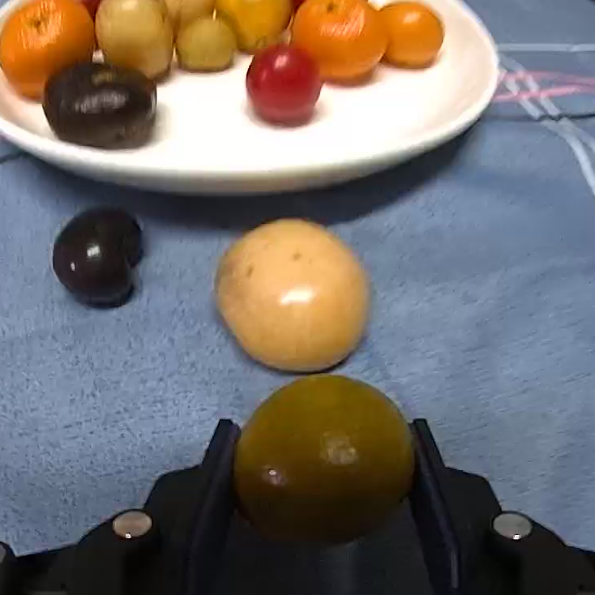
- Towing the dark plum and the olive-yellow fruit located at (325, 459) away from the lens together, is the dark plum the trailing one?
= no
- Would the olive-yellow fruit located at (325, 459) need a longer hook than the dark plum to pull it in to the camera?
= no
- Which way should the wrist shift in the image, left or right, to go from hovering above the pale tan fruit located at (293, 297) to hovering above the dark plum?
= left
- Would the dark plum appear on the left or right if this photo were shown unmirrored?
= left
